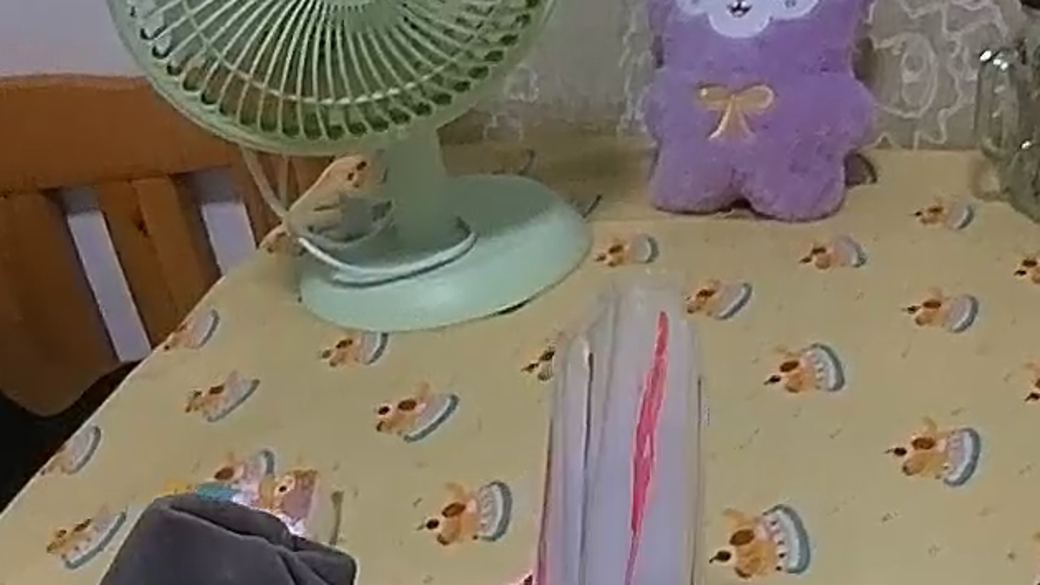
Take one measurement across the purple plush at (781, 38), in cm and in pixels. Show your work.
True size ≈ 12.4 cm
Edge pixels: (655, 38), (858, 38)
Size in pixels = 858 − 655 = 203 px
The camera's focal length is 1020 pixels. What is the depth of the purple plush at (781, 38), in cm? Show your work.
Depth = focal length × true size / size in pixels = 1020 × 12.4 / 203 = 62.3 cm
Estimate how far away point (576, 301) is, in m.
0.555
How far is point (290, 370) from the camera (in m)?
0.524
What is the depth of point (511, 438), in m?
0.452
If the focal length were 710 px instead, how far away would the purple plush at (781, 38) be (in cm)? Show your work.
Depth = focal length × true size / size in pixels = 710 × 12.4 / 203 = 43.4 cm
